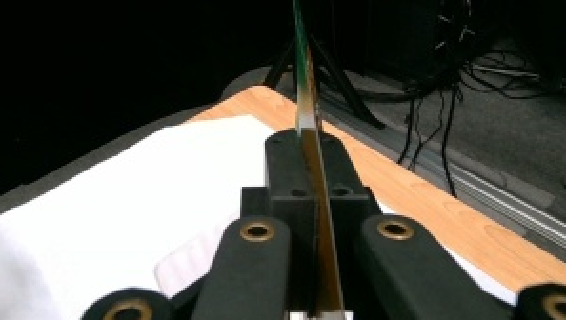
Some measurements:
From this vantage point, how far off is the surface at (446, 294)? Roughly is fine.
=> It's about 6 centimetres away.
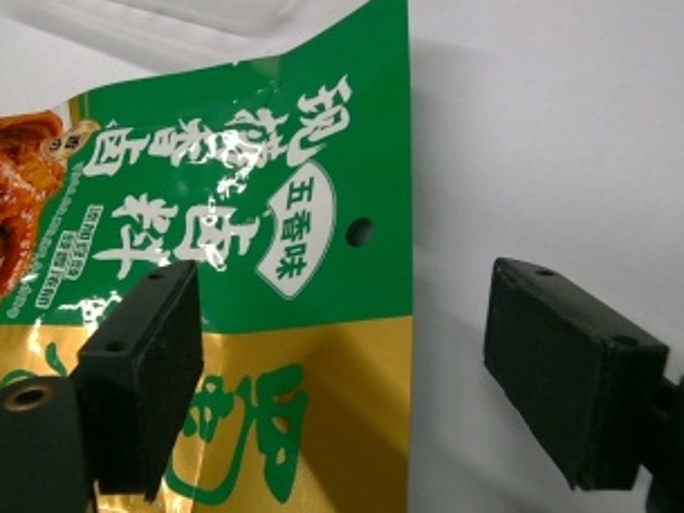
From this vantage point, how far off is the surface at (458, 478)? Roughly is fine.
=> It's about 11 centimetres away.
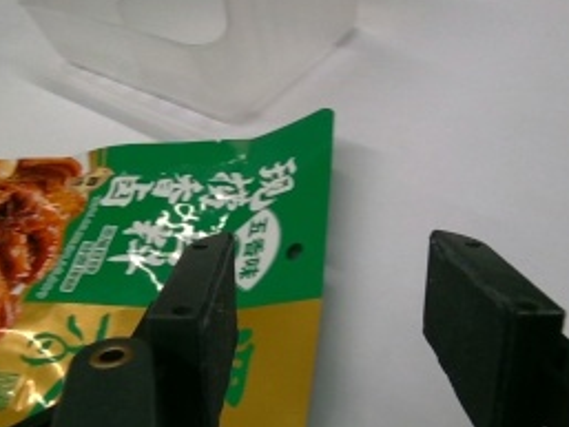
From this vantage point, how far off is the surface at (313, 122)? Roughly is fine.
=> It's about 23 centimetres away.
